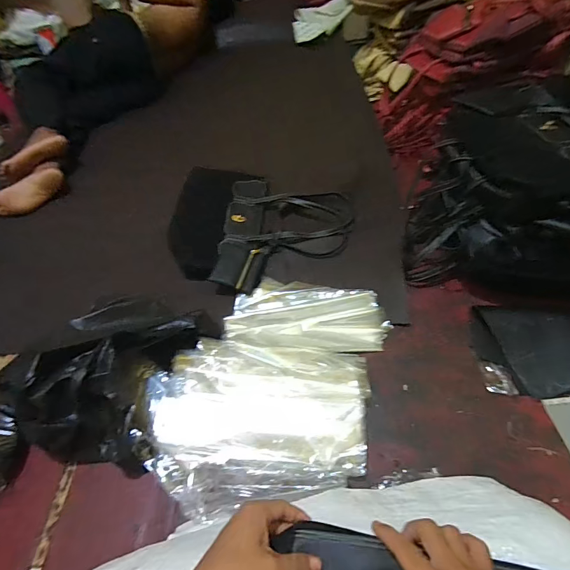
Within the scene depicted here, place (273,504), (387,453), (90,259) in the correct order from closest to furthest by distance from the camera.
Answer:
(273,504), (387,453), (90,259)

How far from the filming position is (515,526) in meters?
0.376

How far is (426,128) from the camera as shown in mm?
1134

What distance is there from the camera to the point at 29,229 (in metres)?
1.226

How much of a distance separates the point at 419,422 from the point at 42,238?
4.287 feet

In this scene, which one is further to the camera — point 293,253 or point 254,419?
point 293,253

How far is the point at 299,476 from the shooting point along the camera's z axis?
554 millimetres

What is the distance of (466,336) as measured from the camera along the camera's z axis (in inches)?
29.08

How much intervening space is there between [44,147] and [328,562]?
1.429 m

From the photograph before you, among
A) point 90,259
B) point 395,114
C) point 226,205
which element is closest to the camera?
point 226,205

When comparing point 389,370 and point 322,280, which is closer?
point 389,370

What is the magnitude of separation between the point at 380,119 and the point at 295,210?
515 millimetres

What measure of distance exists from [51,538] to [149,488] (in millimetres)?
164

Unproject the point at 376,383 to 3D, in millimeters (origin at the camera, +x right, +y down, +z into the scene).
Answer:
(176, 190, 685)

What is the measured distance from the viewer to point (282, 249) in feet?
2.977

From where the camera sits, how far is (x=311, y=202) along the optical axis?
0.967 metres

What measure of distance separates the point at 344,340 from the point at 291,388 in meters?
0.159

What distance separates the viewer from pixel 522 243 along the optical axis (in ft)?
2.199

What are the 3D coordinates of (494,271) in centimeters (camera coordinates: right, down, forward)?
(41.9, -2.7, 71.4)

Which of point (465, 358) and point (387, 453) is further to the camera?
point (465, 358)

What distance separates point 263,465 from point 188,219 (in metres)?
0.617

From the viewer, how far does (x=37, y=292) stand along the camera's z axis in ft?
4.169

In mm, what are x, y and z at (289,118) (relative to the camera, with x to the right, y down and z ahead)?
(14, -496, 1066)
